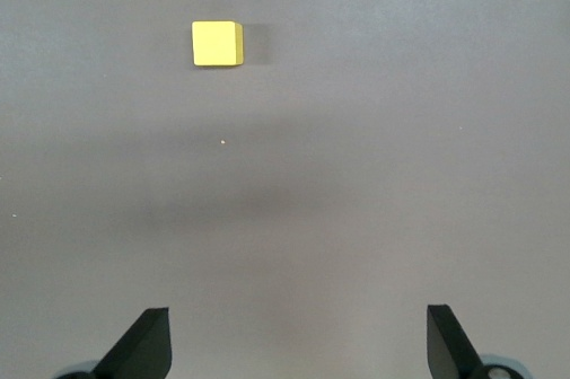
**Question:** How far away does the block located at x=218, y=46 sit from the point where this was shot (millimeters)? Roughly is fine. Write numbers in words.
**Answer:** Four hundred ninety-one millimetres

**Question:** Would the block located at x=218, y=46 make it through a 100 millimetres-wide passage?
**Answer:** Yes

